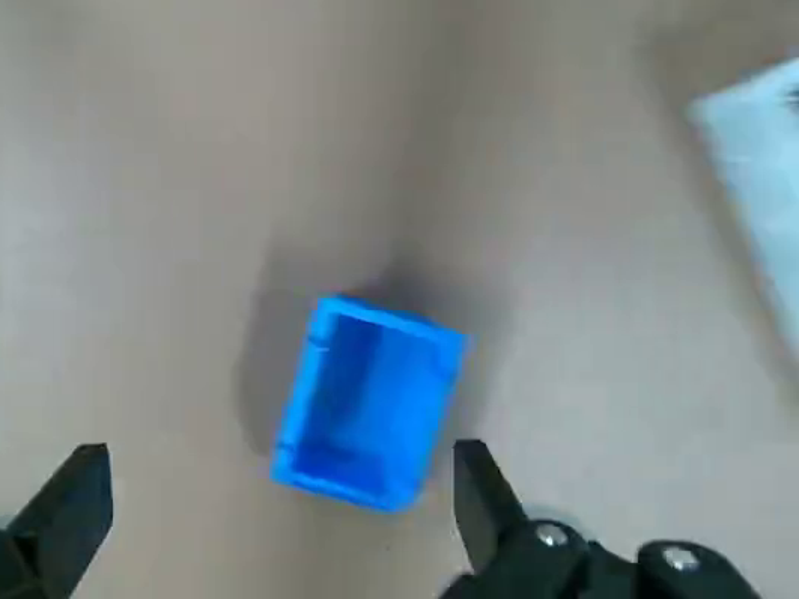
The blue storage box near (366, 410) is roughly 11.6 cm across.
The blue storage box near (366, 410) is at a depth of 52.6 cm.
